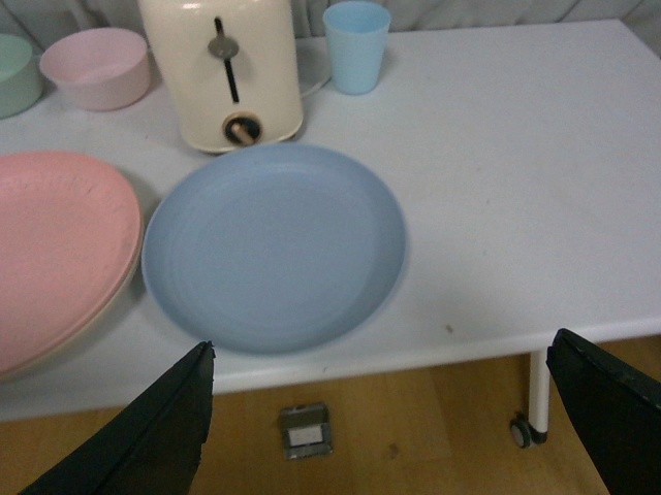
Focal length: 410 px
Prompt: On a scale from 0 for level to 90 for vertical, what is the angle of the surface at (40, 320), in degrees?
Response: 5

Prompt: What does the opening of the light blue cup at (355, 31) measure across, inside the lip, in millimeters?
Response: 66

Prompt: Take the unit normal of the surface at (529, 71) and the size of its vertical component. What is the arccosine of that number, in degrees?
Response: 0

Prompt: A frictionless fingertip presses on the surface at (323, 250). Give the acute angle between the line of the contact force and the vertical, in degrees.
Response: 2

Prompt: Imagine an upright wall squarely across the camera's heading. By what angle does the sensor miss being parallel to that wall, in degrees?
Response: 55

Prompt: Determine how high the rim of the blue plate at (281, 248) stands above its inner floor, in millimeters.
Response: 24

